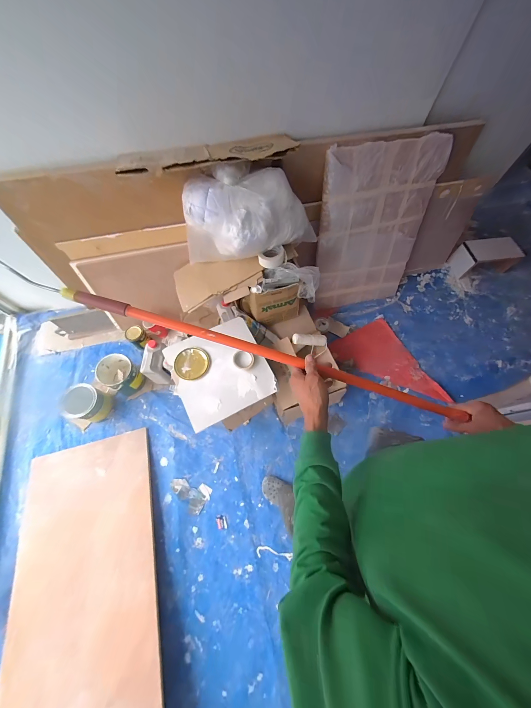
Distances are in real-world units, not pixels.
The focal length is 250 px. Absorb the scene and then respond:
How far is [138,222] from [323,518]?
4.320 feet

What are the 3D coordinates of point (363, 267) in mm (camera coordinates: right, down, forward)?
(609, -541, 1579)

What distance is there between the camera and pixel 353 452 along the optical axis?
4.468ft

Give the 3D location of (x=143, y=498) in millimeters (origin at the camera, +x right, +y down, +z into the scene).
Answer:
(-586, 694, 1216)

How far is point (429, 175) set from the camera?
1321mm

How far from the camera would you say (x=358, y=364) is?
5.112 ft

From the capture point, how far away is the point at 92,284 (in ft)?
4.244

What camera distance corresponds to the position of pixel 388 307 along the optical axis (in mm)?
1756

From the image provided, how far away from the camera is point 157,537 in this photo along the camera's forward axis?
3.839ft

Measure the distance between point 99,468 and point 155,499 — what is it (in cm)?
31.2

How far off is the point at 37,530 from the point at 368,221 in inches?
85.14

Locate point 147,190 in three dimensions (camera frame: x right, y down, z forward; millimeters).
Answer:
(-479, -662, 1026)

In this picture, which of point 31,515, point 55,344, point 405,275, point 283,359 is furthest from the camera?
point 405,275

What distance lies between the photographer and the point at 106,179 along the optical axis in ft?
3.193

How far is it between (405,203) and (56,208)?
1.654 m

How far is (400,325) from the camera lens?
1.702 metres

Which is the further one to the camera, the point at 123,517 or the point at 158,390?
the point at 158,390

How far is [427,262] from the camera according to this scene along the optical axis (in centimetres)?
186.8

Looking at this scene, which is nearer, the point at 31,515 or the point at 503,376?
the point at 31,515

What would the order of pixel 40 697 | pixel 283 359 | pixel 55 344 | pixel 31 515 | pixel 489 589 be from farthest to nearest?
1. pixel 55 344
2. pixel 31 515
3. pixel 40 697
4. pixel 283 359
5. pixel 489 589

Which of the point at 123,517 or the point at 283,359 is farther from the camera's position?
the point at 123,517

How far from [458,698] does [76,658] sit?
1474 millimetres

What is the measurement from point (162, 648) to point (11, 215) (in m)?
1.812
